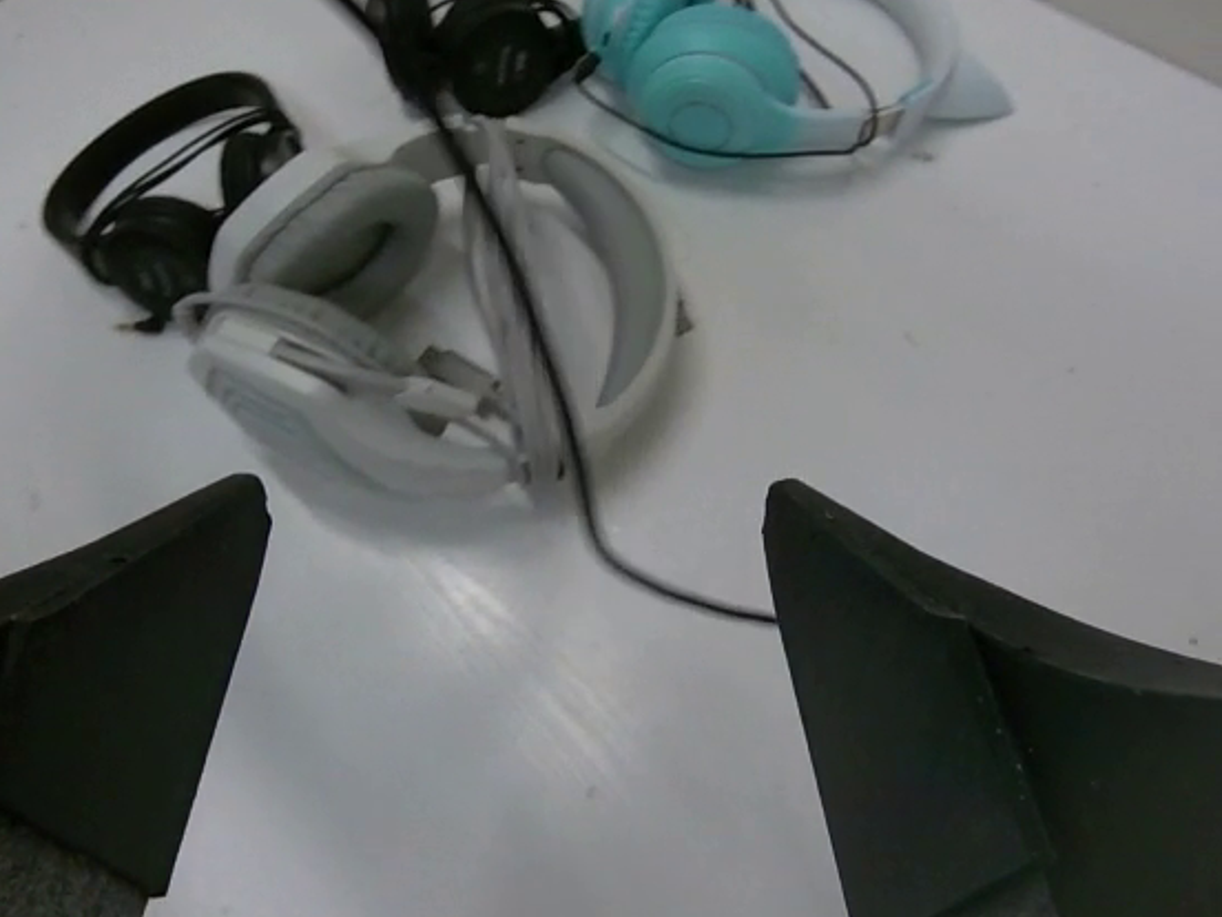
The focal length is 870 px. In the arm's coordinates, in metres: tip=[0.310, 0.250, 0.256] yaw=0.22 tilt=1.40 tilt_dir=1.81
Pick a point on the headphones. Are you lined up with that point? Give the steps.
Headphones: at (496, 49)
Going straight down, the gripper lands at: (597, 726)
Error right in the picture ≈ -0.044 m
Error up in the picture ≈ 0.345 m
Picture right, in the arm's axes = (cos(yaw), sin(yaw)) = (cos(0.22), sin(0.22)) = (0.976, 0.218)
Picture up, in the arm's axes = (-sin(yaw), cos(yaw)) = (-0.218, 0.976)
Move = error right · picture right + error up · picture up = -0.044 · (0.976, 0.218) + 0.345 · (-0.218, 0.976) = (-0.118, 0.327) m
Goal = tip + move = (0.310, 0.250) + (-0.118, 0.327) = (0.192, 0.577) m
Distance to move = √((-0.118)² + 0.327²) = 0.348 m
Lined up (within 0.02 m)? 0.348 ≥ 0.02, so no
